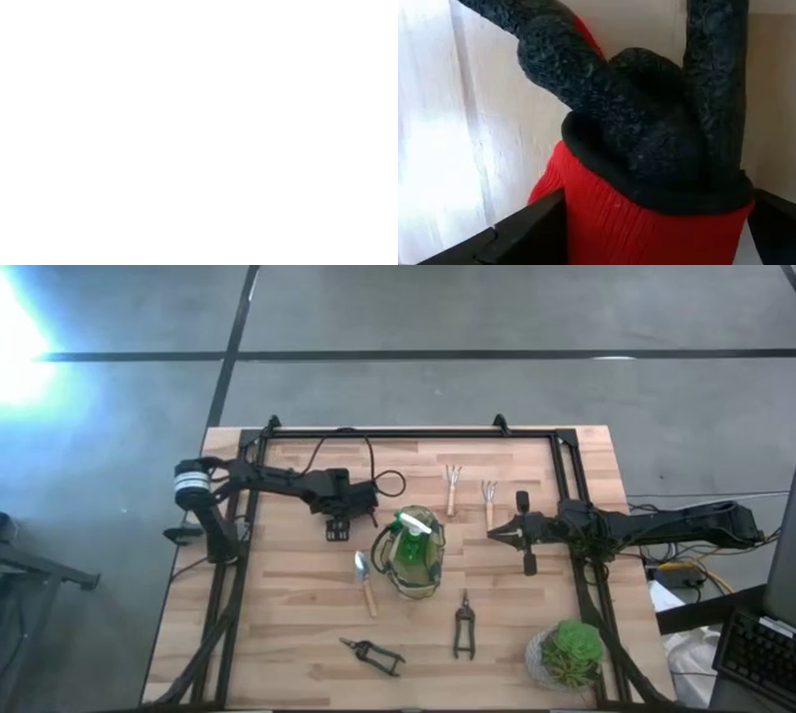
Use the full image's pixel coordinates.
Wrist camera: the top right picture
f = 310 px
Query: what's the side-to-side gap from the fingers to the red-and-black glove at (641, 164)
Result: Left by 0.8 centimeters.
Query: How much higher or lower than the tool line is the red-and-black glove at (641, 164), as seen by the wrist camera?
Result: Up by 2.5 centimeters.
